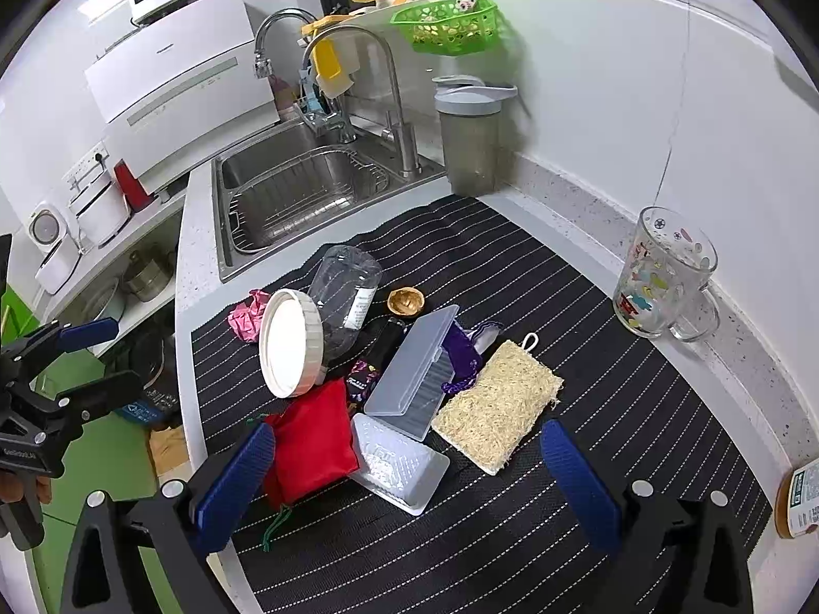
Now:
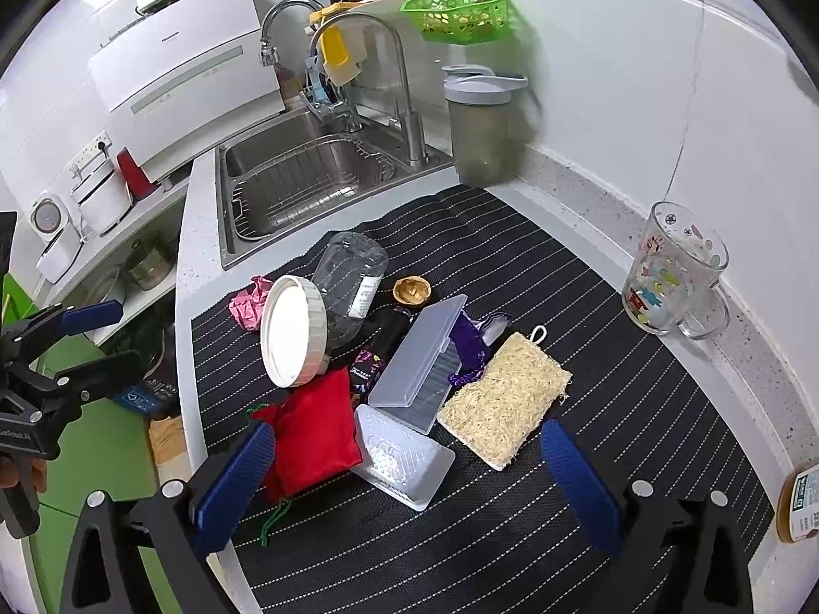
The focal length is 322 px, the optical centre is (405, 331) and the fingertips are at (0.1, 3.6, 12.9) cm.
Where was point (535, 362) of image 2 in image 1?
[527, 369]
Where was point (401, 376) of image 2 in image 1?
[396, 385]
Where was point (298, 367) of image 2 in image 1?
[296, 378]
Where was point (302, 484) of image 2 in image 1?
[301, 490]
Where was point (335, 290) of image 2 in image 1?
[331, 303]
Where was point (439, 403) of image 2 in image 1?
[433, 411]
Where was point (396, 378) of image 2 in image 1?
[390, 387]
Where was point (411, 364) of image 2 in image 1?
[405, 373]
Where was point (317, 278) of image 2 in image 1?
[313, 290]
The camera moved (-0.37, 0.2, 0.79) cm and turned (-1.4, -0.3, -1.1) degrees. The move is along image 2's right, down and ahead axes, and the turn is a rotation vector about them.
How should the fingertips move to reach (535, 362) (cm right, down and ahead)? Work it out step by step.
In image 1: (527, 369)
Lens distortion: small
Corrected for the turn = (527, 369) rotated by (1.4, 0.3, 1.1) degrees = (528, 363)
Shift in x = 528 - 535 = -7 px, too small to triangulate
Depth by eye ≈ 24.0 cm
Right of the camera ≈ 10.3 cm
Down from the camera ≈ 2.5 cm
From the fingertips = (right, down, depth) - fingertips = (10.3, 2.5, 24.0) - (0.1, 3.6, 12.9) = (10.2, -1.1, 11.1) cm
Would the fingertips close on that exact spot? no
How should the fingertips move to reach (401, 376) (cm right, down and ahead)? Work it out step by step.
In image 1: (396, 385)
Lens distortion: small
Corrected for the turn = (396, 385) rotated by (1.4, 0.3, 1.1) degrees = (397, 377)
Shift in x = 397 - 401 = -4 px, too small to triangulate
Depth by eye ≈ 22.4 cm
Right of the camera = (x - centre x) * depth / focal length = (401 - 405) * 22.4 / 322 = -0.3 cm
Down from the camera = (y - centre y) * depth / focal length = (376 - 331) * 22.4 / 322 = 3.1 cm
From the fingertips = (right, down, depth) - fingertips = (-0.3, 3.1, 22.4) - (0.1, 3.6, 12.9) = (-0.4, -0.5, 9.5) cm
Would the fingertips close on that exact spot? no
